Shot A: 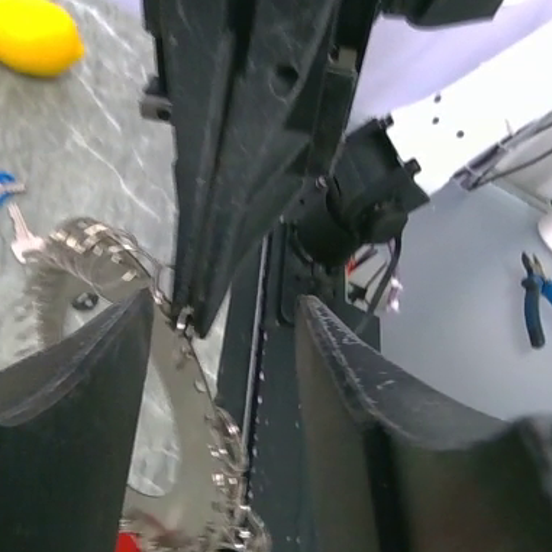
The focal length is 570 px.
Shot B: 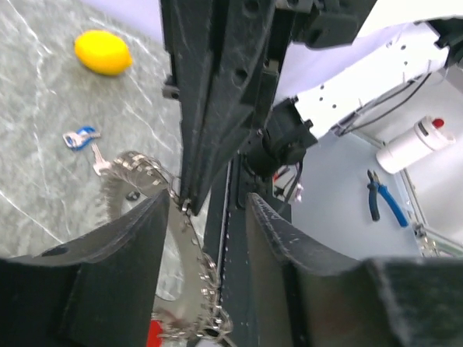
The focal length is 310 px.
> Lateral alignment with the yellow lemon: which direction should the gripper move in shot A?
Left
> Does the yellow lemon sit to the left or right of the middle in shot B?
Left
